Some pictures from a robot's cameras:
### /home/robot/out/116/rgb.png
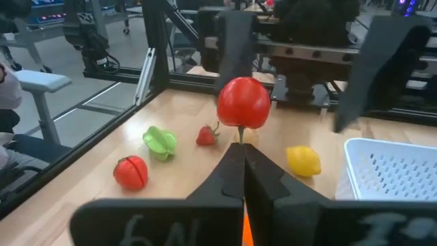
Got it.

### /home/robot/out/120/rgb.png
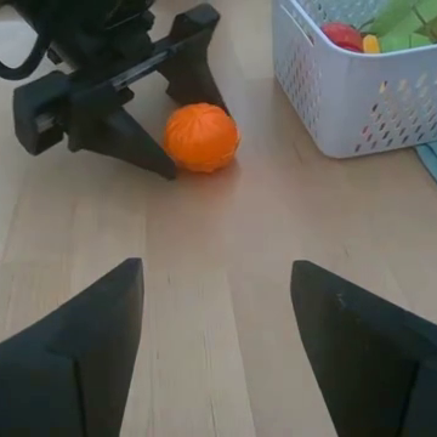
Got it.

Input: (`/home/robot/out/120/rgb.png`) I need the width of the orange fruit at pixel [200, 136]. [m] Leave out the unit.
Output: 0.051
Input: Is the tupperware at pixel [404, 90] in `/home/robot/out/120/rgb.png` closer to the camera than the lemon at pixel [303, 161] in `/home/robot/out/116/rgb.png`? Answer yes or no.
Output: Yes
